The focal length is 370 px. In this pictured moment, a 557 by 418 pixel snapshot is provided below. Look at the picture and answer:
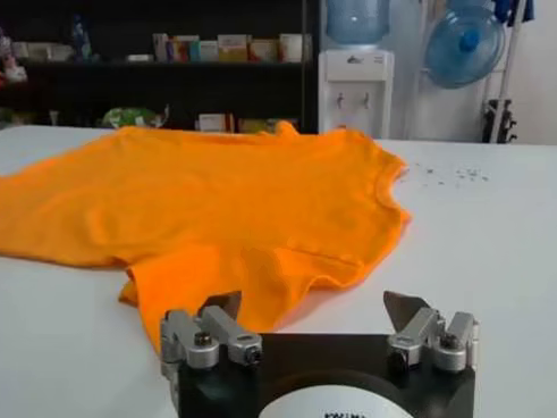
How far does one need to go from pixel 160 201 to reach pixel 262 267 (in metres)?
0.197

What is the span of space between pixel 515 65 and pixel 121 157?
179.2 centimetres

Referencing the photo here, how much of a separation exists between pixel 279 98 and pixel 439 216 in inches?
65.15

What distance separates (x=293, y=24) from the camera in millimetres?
1776

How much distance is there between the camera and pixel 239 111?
2.015 m

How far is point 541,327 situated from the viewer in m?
0.240

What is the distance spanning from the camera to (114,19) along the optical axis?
1.995 meters

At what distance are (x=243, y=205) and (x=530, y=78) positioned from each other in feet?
5.977

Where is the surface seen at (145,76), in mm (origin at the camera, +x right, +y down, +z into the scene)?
(-725, -724, 2066)

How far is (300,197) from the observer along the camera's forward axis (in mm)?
443

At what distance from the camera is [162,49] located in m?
1.954

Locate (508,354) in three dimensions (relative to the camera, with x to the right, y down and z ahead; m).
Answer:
(0.143, 0.090, 0.221)

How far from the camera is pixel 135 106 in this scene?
216.2cm

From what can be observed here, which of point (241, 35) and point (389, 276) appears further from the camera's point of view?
point (241, 35)

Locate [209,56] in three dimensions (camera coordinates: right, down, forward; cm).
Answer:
(-34.1, -75.6, 185.8)

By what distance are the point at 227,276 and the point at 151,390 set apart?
10.5cm

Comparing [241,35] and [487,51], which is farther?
[241,35]

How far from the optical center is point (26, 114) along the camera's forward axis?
234.8cm

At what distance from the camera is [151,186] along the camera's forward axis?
48.7 cm

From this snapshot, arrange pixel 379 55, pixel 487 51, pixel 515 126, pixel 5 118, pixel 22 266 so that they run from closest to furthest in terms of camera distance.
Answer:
pixel 22 266 < pixel 487 51 < pixel 379 55 < pixel 515 126 < pixel 5 118

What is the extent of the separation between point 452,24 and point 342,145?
1114 mm

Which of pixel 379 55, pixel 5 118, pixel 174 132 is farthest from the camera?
pixel 5 118
